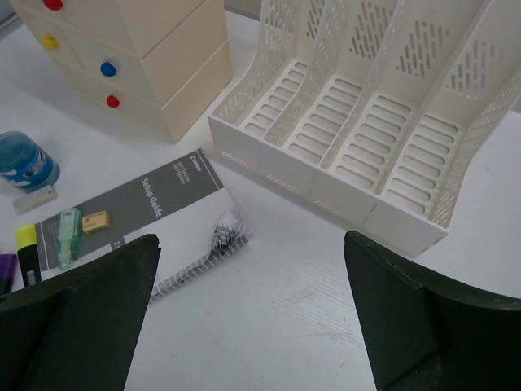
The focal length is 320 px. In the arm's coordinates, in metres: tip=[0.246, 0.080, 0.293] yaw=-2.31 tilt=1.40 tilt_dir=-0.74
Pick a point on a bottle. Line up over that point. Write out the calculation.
Bottle: pixel (28, 167)
Spot straight below the gripper: (259, 327)
Gap right in the picture: about -0.314 m
Gap up in the picture: about 0.199 m
Picture right, in the arm's axes = (cos(yaw), sin(yaw)) = (cos(-2.31), sin(-2.31)) = (-0.674, -0.739)
Picture up, in the arm's axes = (-sin(yaw), cos(yaw)) = (0.739, -0.674)
Move = gap right * picture right + gap up * picture up = -0.314 * (-0.674, -0.739) + 0.199 * (0.739, -0.674) = (0.359, 0.098) m
Target = tip + move = (0.246, 0.080) + (0.359, 0.098) = (0.605, 0.178) m
Length of the move = sqrt(0.359^2 + 0.098^2) = 0.372 m
Lined up to begin with (within 0.02 m)? 0.372 >= 0.02, so no
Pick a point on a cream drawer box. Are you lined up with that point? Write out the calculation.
Cream drawer box: pixel (172, 118)
Spot straight below the gripper: (259, 327)
Gap right in the picture: about -0.124 m
Gap up in the picture: about 0.282 m
Picture right, in the arm's axes = (cos(yaw), sin(yaw)) = (cos(-2.31), sin(-2.31)) = (-0.674, -0.739)
Picture up, in the arm's axes = (-sin(yaw), cos(yaw)) = (0.739, -0.674)
Move = gap right * picture right + gap up * picture up = -0.124 * (-0.674, -0.739) + 0.282 * (0.739, -0.674) = (0.292, -0.098) m
Target = tip + move = (0.246, 0.080) + (0.292, -0.098) = (0.538, -0.018) m
Length of the move = sqrt(0.292^2 + (-0.098)^2) = 0.308 m
Lined up (within 0.02 m)? 0.308 >= 0.02, so no
